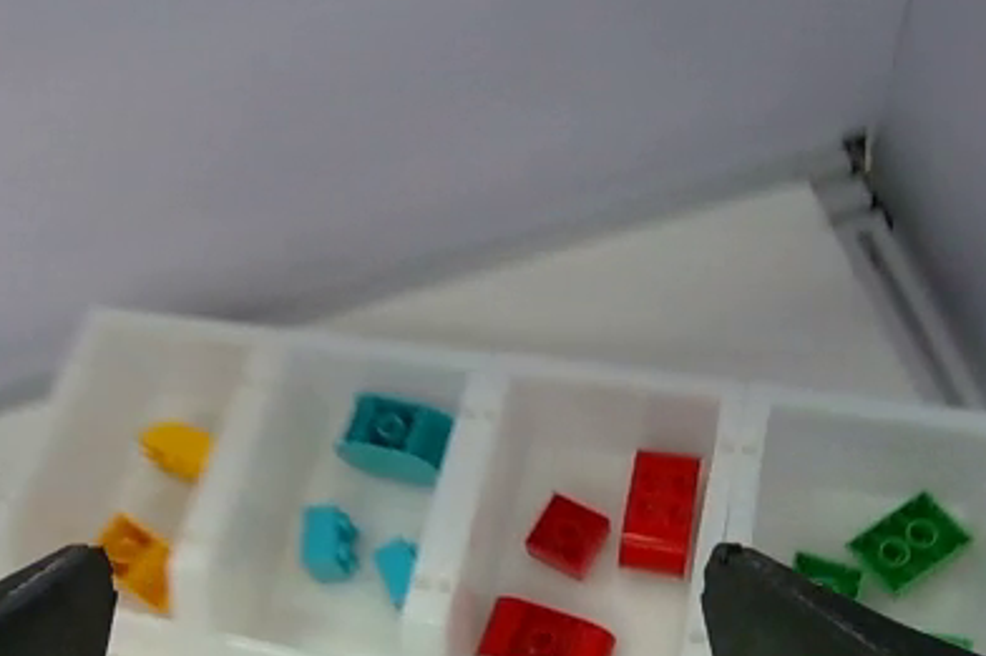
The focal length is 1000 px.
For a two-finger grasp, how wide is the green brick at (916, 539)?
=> 4.3 centimeters
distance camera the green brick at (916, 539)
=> 45.8 centimeters
